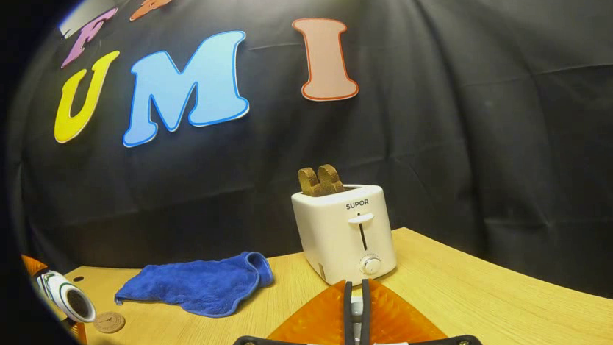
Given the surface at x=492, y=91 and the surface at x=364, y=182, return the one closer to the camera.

surface at x=492, y=91

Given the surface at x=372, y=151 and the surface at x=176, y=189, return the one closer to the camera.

surface at x=176, y=189

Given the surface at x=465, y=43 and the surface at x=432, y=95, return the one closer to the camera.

surface at x=465, y=43

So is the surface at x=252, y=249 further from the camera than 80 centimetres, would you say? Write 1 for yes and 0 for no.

0

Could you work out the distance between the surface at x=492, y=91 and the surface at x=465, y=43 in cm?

16.2

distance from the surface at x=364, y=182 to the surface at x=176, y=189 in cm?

49.9

